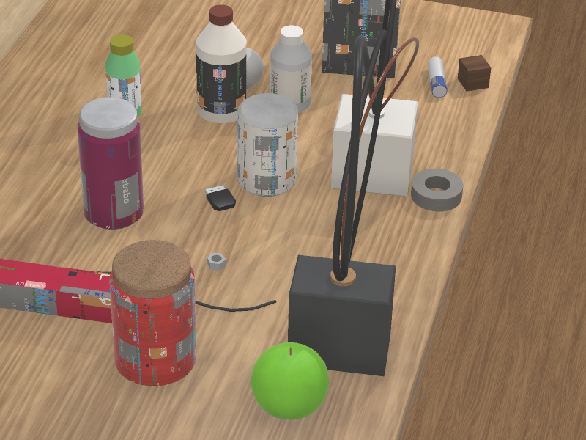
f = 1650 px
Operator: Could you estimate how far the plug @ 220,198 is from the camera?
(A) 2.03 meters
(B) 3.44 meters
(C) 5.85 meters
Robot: (A)
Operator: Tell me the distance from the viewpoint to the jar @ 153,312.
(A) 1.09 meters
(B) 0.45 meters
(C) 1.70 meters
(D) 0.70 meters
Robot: (C)
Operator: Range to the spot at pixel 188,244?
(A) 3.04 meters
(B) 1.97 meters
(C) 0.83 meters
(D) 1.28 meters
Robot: (B)
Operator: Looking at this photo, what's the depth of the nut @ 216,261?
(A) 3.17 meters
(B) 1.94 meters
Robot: (B)
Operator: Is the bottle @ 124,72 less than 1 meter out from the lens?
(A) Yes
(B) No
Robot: (B)
